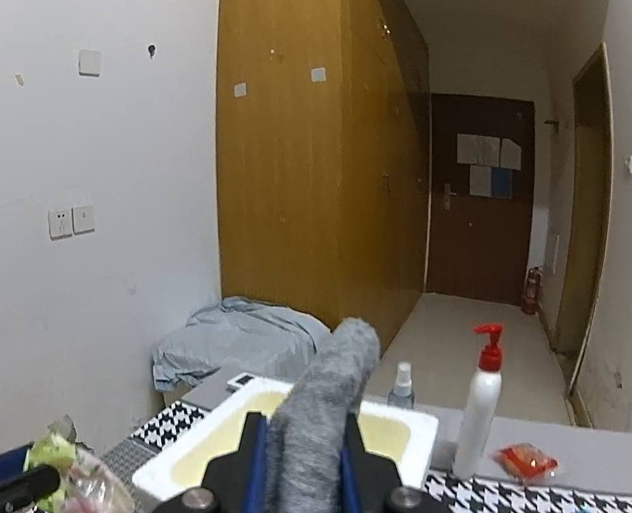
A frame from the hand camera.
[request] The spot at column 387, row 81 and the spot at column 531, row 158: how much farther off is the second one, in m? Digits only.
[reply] 1.26
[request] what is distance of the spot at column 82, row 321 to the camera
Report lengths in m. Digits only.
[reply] 1.08
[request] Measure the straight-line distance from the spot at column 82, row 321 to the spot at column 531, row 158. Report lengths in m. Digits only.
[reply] 3.77
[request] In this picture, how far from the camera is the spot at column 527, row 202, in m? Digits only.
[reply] 3.38
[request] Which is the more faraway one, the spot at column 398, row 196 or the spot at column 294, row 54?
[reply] spot at column 398, row 196
